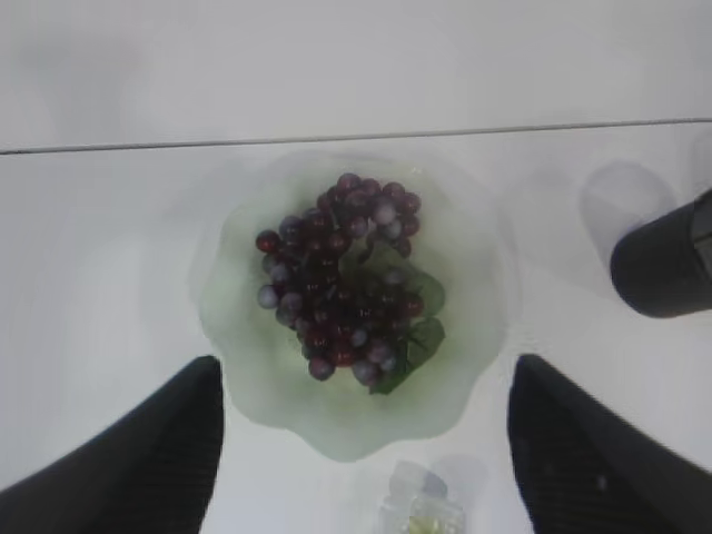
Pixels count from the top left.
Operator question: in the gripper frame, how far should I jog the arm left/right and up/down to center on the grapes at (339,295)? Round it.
2 cm left / 10 cm down

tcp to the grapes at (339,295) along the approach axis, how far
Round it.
around 25 cm

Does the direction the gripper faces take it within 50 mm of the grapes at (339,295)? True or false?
false

